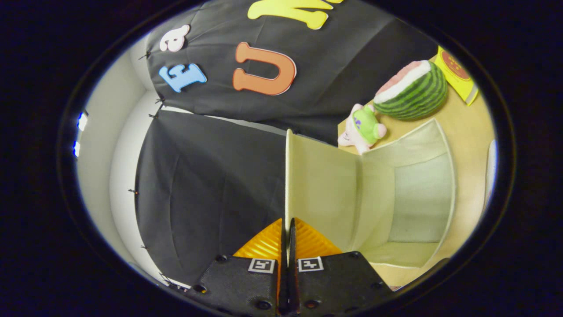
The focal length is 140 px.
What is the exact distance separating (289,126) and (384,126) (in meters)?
0.647

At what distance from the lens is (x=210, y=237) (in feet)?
2.395

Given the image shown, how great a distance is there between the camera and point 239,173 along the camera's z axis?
0.872 m

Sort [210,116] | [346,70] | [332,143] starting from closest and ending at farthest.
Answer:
[346,70], [210,116], [332,143]

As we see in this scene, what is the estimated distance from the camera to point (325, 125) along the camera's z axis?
83.7cm

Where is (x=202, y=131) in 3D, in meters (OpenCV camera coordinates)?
(-0.569, -0.223, 0.832)

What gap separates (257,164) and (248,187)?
17.6cm

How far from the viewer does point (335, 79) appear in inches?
18.99

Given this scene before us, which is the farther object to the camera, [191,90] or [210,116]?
[210,116]

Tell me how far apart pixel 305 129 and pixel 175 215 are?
116.1 centimetres

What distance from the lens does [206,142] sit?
835mm

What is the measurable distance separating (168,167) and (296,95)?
97.5 centimetres

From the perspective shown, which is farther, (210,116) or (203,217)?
(210,116)

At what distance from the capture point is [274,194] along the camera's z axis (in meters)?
0.910

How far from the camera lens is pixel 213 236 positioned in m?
0.742

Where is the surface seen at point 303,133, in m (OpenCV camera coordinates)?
(0.126, -0.218, 0.991)

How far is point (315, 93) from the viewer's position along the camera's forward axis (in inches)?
23.41
